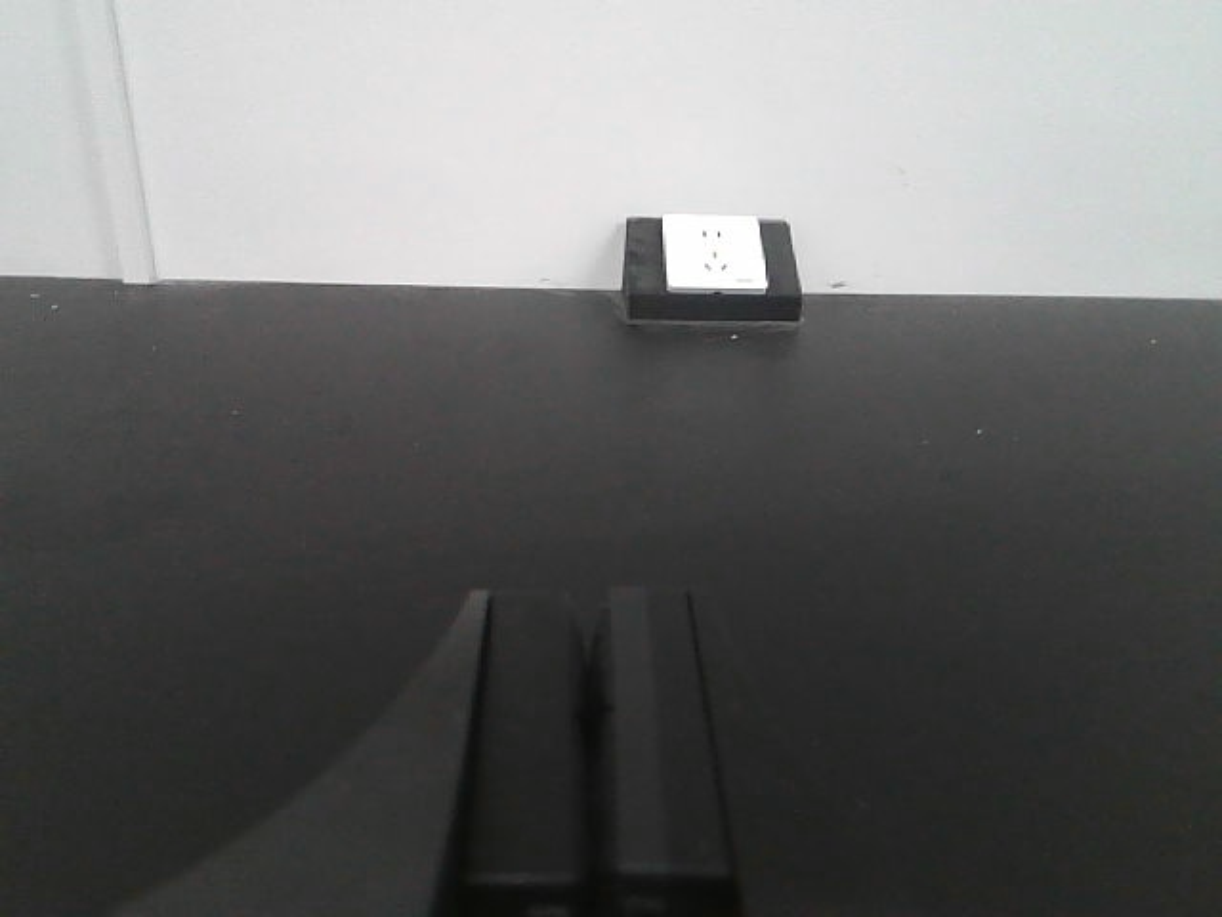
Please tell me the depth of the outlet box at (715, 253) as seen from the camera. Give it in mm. 804 mm
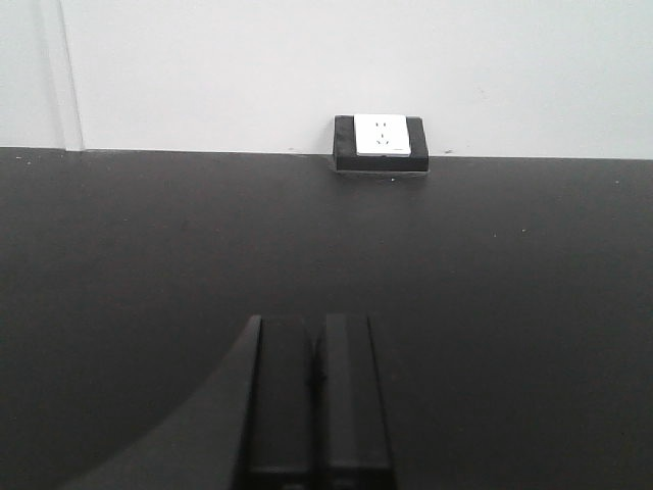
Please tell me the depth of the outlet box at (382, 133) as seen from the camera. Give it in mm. 805 mm
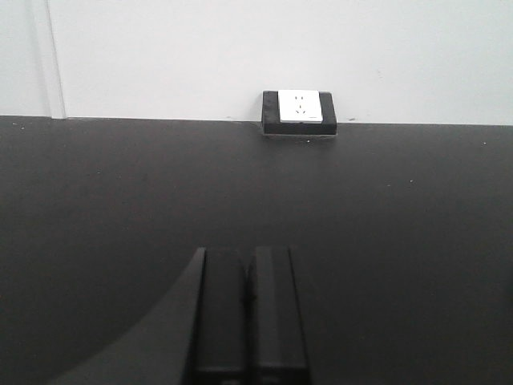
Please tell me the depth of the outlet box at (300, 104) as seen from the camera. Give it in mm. 805 mm
